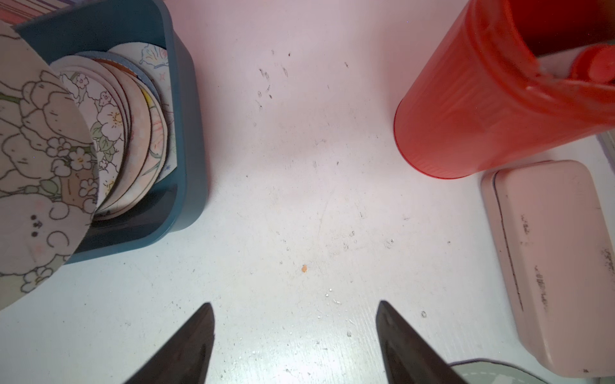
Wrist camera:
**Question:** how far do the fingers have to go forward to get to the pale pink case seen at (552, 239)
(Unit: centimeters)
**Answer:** 8.9

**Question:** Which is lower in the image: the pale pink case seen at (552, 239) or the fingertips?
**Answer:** the fingertips

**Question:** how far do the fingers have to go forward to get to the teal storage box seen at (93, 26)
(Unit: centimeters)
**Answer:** 23.7

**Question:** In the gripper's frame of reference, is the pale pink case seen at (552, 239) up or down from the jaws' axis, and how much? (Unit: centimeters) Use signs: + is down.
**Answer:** 3.0

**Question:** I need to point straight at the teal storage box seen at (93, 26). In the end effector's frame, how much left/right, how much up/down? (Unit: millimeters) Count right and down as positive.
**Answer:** (-239, -137)

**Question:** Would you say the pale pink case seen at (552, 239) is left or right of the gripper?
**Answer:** right

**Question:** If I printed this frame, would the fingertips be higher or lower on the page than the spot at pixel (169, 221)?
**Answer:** lower

